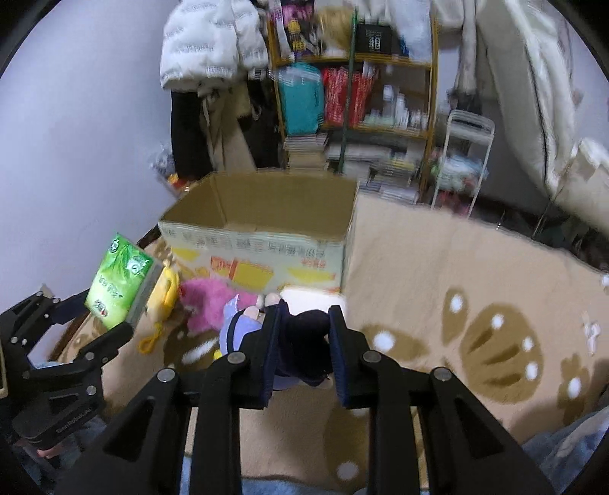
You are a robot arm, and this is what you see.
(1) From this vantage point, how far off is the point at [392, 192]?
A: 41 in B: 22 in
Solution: A
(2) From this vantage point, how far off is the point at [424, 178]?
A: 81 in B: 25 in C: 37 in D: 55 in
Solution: C
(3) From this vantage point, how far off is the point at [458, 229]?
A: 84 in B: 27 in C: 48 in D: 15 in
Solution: D
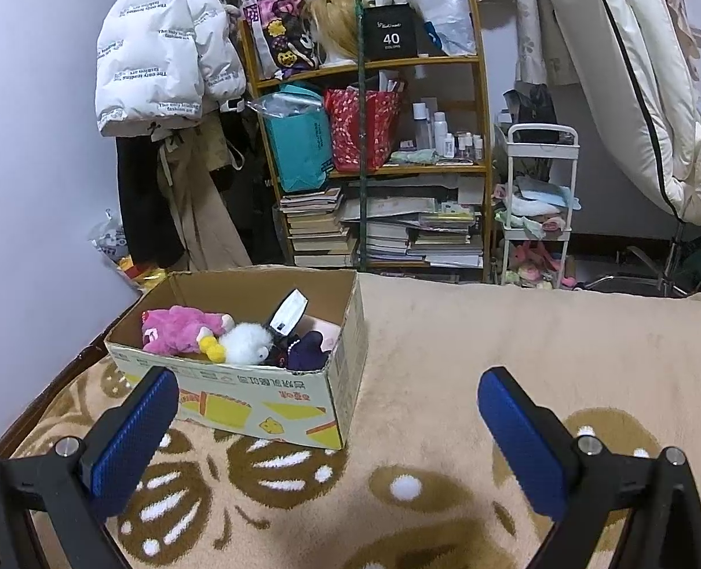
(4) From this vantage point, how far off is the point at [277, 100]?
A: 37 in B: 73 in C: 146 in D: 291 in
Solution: A
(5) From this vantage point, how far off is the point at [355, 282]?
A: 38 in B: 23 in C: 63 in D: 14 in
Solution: D
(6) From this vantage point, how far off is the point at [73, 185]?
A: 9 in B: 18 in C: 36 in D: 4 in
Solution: C
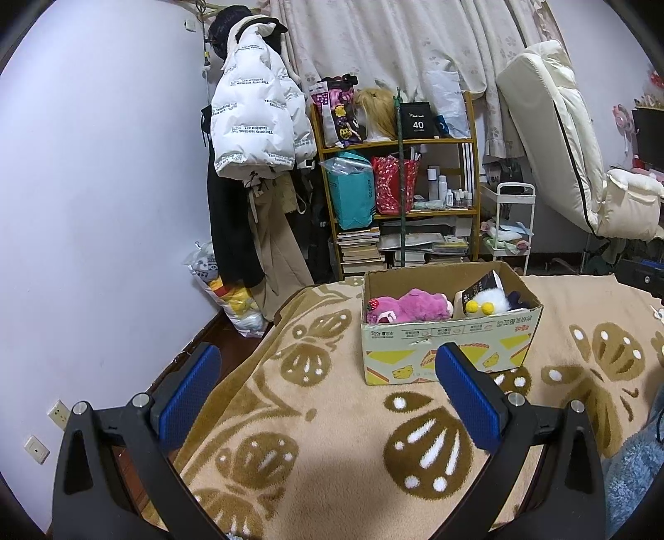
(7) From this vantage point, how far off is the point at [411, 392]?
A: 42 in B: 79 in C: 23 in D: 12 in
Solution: D
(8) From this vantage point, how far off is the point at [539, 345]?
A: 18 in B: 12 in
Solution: B
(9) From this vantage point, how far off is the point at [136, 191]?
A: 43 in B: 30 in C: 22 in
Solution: B
